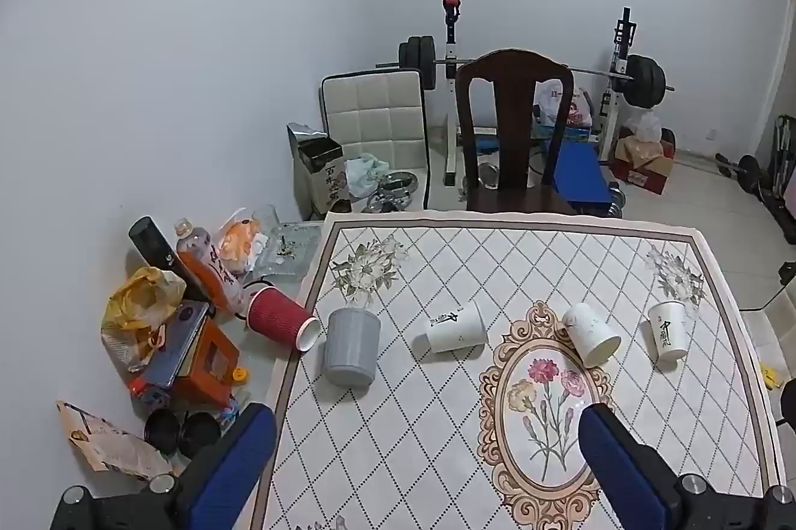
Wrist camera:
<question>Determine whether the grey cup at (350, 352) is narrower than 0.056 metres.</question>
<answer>Nope</answer>
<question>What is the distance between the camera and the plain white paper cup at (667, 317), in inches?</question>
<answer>20.6 inches</answer>
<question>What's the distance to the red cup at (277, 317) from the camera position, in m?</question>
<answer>0.568 metres</answer>
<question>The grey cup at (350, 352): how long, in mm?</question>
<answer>118 millimetres</answer>
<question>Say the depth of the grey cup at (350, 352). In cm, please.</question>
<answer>51.4 centimetres</answer>
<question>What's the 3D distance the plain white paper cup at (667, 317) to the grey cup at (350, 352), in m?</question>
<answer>0.515 metres</answer>
